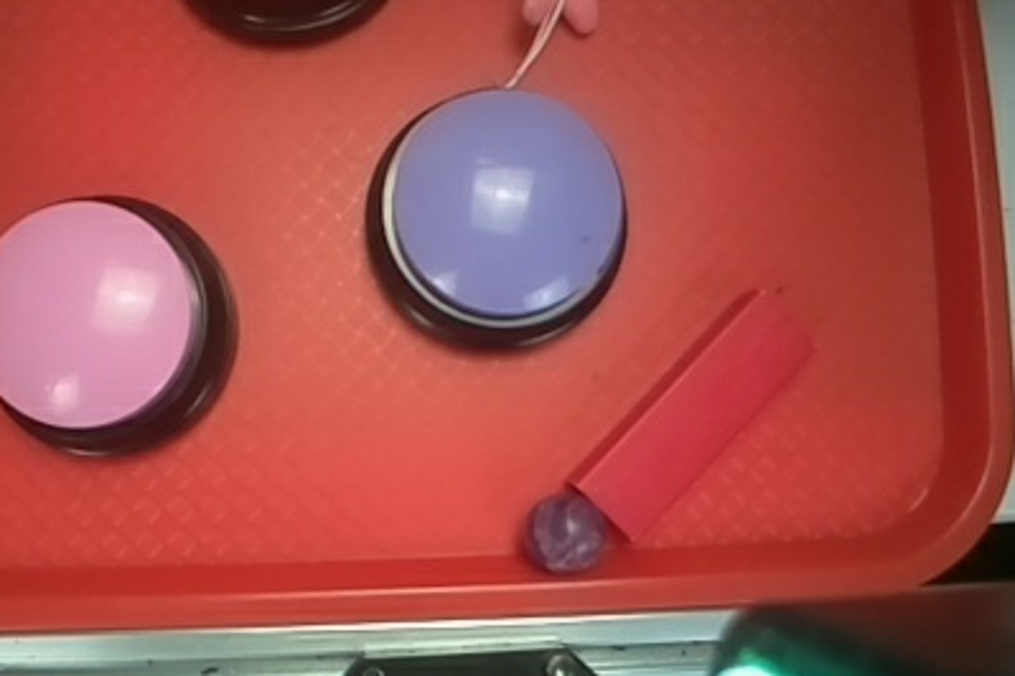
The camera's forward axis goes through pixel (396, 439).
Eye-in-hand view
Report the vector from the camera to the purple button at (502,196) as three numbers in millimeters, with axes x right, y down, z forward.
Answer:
(32, -74, 256)
